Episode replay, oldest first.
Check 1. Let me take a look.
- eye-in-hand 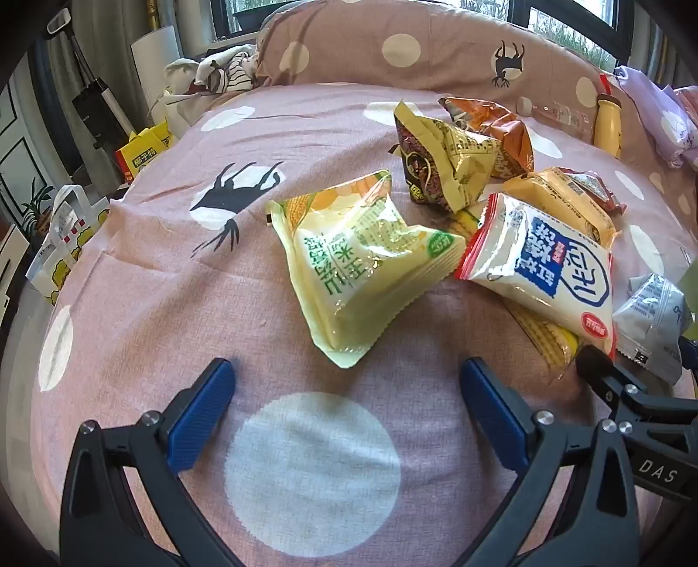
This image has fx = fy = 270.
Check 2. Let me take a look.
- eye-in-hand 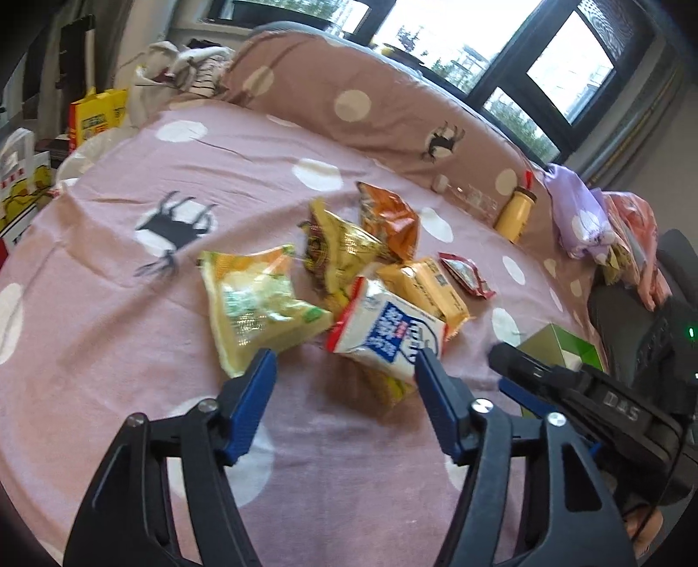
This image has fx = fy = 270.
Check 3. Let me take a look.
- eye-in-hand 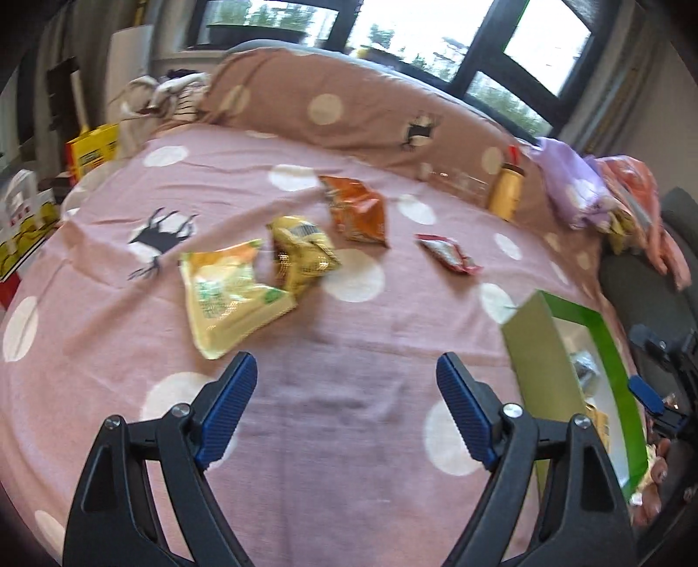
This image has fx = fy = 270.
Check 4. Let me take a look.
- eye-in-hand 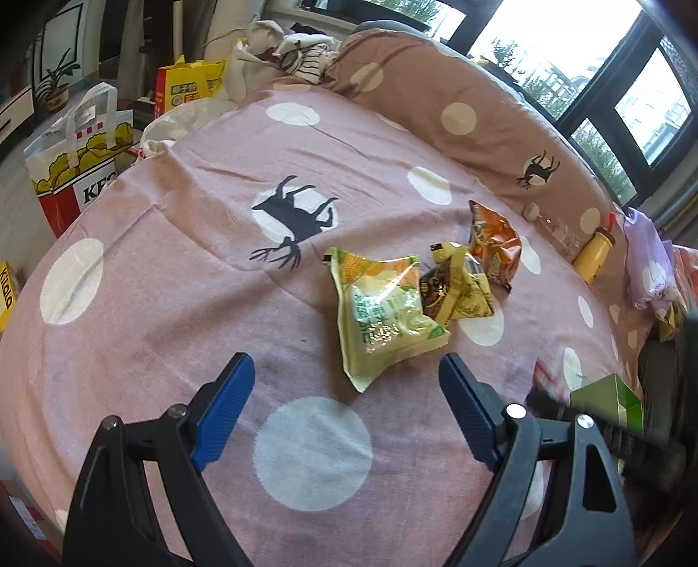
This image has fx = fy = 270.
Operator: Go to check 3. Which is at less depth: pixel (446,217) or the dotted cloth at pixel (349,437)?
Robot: dotted cloth at pixel (349,437)
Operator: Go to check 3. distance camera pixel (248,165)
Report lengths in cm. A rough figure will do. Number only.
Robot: 34
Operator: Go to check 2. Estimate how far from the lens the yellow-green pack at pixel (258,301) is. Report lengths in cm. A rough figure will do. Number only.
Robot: 16
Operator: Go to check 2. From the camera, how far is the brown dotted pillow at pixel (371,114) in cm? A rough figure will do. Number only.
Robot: 45
